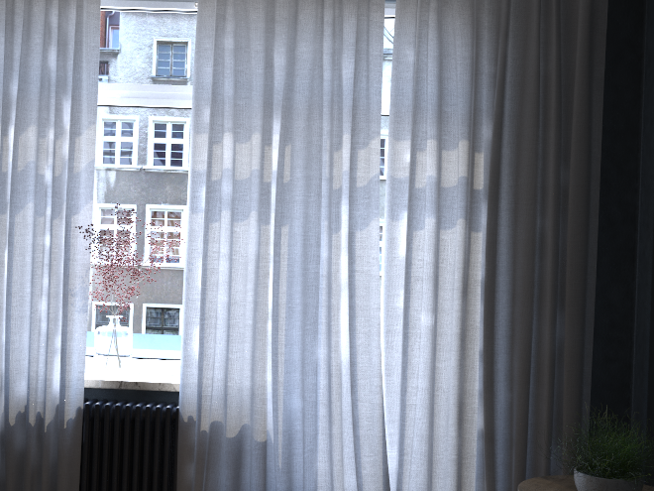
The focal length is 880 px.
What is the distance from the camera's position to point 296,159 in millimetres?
3934

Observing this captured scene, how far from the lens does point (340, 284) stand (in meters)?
3.86

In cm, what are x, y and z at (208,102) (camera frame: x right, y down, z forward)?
(-53, -64, 394)

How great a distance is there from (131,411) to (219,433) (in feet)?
1.38

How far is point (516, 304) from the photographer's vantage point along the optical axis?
389 centimetres

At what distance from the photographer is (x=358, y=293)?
3.85 meters

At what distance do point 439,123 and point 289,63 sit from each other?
71 cm

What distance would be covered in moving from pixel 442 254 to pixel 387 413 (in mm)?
743

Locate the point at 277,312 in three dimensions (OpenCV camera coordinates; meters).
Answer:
(-0.22, 0.30, 3.87)

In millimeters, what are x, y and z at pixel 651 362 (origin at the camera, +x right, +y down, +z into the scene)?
(1411, 509, 3830)

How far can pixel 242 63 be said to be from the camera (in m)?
3.90

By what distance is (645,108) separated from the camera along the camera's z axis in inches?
159

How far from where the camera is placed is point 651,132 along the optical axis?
3949 mm

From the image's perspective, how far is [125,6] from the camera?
14.2 feet

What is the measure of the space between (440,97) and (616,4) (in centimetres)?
98

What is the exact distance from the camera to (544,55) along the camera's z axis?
392cm

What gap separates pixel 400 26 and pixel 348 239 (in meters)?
0.98

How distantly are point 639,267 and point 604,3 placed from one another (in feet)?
3.92
